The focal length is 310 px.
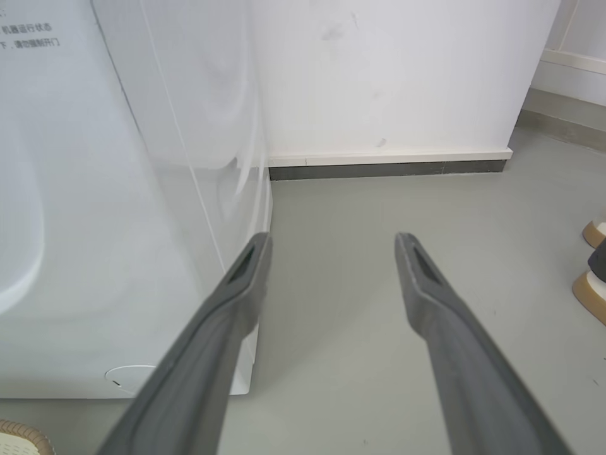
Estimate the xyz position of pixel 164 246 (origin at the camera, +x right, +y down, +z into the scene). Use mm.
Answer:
(-105, 14, 245)

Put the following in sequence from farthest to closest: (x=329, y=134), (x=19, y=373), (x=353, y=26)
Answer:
1. (x=329, y=134)
2. (x=353, y=26)
3. (x=19, y=373)

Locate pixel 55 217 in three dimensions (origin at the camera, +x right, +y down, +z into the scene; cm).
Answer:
(-17.1, -0.7, 22.4)

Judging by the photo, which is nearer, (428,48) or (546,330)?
(546,330)

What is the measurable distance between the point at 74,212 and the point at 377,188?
0.744 meters

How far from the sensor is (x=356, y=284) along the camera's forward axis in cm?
62.4

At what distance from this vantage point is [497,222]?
0.738 meters

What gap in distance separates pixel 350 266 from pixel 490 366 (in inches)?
23.69

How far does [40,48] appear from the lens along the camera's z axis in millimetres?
153

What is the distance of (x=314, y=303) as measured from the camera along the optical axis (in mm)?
599

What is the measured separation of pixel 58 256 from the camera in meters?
0.250

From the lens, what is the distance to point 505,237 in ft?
2.288

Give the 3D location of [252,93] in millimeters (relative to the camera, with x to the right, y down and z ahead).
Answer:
(-96, -256, 597)

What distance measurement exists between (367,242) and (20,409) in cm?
66.3

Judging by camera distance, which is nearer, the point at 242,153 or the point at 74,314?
the point at 74,314

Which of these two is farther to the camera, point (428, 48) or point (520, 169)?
point (520, 169)

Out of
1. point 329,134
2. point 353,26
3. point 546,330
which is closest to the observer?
point 546,330

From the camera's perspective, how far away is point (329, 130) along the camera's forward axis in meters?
0.817

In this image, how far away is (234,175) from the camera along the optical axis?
42.2 centimetres

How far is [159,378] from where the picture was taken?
65mm

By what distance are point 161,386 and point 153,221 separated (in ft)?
0.609

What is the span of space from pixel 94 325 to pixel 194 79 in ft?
0.840

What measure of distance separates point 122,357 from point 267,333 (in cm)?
24.1
